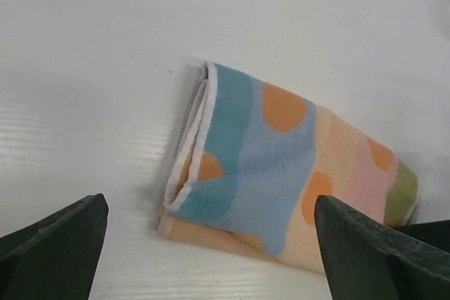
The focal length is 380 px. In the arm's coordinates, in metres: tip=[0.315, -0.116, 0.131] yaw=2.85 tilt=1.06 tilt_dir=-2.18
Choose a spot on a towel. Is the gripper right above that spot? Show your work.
Towel: pixel (272, 166)
Going straight down, the gripper lands at: (126, 200)
Gap right in the picture ≈ 0.099 m
Gap up in the picture ≈ 0.025 m
Picture right, in the arm's axes = (cos(yaw), sin(yaw)) = (cos(2.85), sin(2.85)) = (-0.958, 0.287)
Picture up, in the arm's axes = (-sin(yaw), cos(yaw)) = (-0.287, -0.958)
Move = gap right * picture right + gap up * picture up = 0.099 * (-0.958, 0.287) + 0.025 * (-0.287, -0.958) = (-0.102, 0.004) m
New position = tip + move = (0.315, -0.116) + (-0.102, 0.004) = (0.213, -0.112) m
Distance to move = sqrt((-0.102)^2 + 0.004^2) = 0.102 m
Lined up (within 0.02 m)? 0.102 >= 0.02, so no
